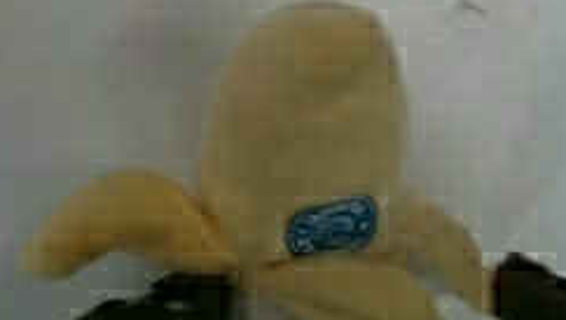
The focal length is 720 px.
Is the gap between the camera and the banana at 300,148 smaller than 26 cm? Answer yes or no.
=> Yes
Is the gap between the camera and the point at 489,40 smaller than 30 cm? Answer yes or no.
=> Yes
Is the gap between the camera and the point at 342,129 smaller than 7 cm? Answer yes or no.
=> No
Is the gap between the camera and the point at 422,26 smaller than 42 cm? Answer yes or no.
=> Yes
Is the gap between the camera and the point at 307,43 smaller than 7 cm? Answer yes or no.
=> No
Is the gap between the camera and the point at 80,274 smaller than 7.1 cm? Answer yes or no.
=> No
